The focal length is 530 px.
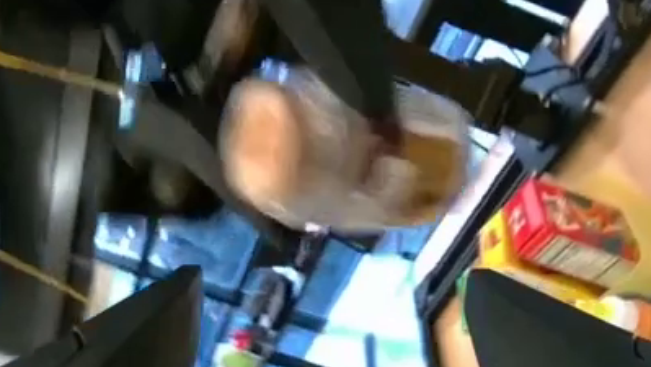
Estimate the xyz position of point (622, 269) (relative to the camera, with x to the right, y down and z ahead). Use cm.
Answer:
(26.7, 7.9, 49.4)

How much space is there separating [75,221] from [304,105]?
13.697 feet

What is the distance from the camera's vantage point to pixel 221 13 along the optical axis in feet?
0.586

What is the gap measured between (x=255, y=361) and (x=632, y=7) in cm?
246.6

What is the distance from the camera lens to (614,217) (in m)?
0.523

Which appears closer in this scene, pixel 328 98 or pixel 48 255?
pixel 328 98

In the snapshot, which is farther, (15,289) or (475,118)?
(15,289)

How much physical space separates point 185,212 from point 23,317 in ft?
14.844

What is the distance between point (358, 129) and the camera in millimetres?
128

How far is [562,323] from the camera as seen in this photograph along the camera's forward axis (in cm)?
8.1

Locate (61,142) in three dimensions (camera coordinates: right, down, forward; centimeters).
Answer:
(-192.3, -29.7, 369.6)

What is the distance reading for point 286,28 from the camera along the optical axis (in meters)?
0.137

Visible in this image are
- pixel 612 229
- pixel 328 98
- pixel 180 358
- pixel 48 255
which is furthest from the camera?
pixel 48 255

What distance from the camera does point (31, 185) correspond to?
3733 mm

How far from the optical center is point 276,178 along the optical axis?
0.128 m

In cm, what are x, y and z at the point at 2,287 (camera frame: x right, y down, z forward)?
(-251.2, 81.1, 387.5)

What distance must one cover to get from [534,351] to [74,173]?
13.578 feet

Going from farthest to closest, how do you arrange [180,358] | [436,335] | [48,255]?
1. [48,255]
2. [436,335]
3. [180,358]

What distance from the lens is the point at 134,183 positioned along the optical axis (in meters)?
0.205

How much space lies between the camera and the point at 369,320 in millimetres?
3729

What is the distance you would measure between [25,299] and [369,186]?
4.561 meters

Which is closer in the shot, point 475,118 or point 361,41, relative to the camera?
point 361,41

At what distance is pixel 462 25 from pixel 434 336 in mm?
684
